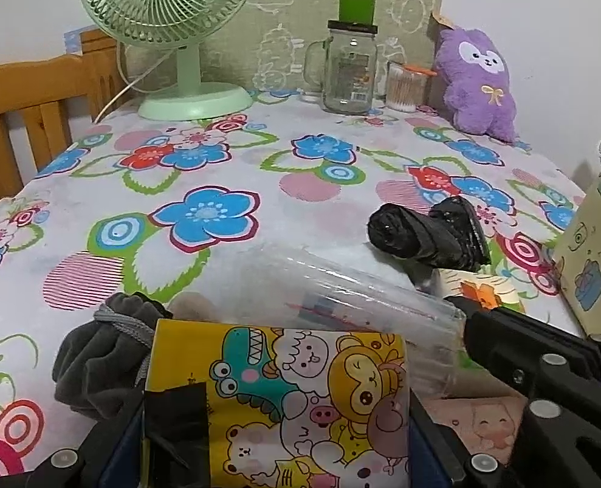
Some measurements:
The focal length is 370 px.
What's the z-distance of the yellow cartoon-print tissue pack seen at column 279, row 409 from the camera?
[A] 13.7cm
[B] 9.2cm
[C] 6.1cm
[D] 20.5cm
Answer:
[B] 9.2cm
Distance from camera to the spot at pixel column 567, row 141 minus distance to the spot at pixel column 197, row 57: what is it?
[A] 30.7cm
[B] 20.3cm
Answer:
[B] 20.3cm
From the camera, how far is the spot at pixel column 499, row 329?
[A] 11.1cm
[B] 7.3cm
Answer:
[A] 11.1cm
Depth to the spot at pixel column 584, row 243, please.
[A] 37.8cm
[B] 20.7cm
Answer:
[B] 20.7cm
